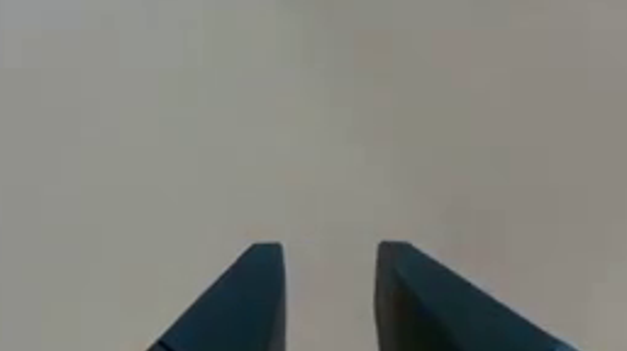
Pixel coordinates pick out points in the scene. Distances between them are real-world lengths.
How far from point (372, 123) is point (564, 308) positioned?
0.073m

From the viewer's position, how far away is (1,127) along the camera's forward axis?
24.0 centimetres

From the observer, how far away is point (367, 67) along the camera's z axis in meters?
0.228

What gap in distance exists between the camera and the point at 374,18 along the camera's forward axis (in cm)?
22.8

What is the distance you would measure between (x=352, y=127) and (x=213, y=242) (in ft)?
0.172

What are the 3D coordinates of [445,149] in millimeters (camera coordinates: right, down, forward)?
(37, -7, 225)

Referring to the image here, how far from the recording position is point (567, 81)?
8.73 inches

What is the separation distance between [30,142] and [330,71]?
0.094 m

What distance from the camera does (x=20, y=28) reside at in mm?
241

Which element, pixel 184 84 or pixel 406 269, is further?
pixel 184 84

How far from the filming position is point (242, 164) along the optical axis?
231 mm

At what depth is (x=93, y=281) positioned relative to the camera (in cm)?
23.5

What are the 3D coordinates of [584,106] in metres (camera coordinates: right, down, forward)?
(0.074, -0.019, 0.221)

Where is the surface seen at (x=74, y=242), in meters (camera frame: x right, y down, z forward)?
(-0.072, 0.020, 0.236)

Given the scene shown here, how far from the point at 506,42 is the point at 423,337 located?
15.4cm

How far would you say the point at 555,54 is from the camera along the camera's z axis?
222mm

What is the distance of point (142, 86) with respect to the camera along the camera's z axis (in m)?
0.236

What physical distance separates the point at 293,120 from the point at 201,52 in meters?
0.035

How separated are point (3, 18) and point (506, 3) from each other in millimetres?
152

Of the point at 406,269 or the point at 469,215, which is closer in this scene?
the point at 406,269
